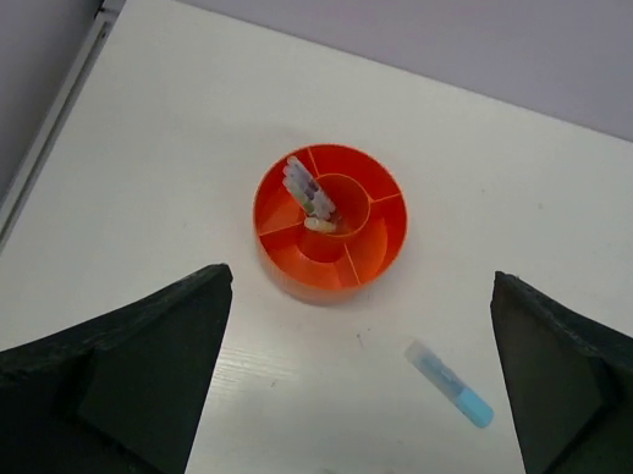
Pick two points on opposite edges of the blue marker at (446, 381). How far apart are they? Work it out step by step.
Real span ~ 11.7 cm
Edges: (409, 345), (489, 422)
Span in pixels = sqrt((489 - 409)**2 + (422 - 345)**2) = 111 px
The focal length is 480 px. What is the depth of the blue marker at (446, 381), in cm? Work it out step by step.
Depth = focal length * real span / span in pixels = 480 * 11.7 / 111 = 50.6 cm
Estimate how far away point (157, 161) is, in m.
0.53
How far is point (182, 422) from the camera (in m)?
0.12
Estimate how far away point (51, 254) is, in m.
0.48
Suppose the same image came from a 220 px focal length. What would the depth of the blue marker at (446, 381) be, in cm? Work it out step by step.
Depth = focal length * real span / span in pixels = 220 * 11.7 / 111 = 23.2 cm
